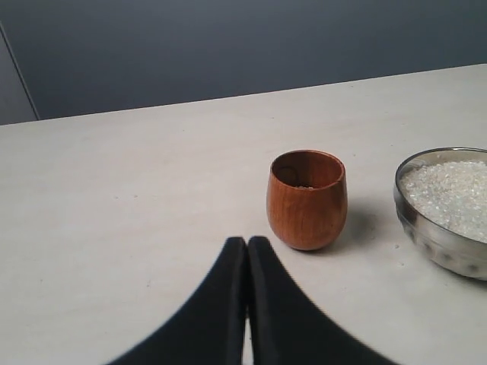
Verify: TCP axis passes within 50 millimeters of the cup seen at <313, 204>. No
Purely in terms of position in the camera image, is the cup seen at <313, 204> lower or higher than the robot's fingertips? Higher
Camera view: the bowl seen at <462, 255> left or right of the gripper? right
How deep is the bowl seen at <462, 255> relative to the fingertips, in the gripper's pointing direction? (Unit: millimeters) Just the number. 141
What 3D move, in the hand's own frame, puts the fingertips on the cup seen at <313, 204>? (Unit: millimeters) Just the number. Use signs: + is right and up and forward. 58, -70, 184
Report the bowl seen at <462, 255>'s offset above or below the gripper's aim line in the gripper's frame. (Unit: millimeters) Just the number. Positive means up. -90
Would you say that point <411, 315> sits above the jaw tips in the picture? No
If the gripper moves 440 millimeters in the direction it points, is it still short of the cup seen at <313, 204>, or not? No
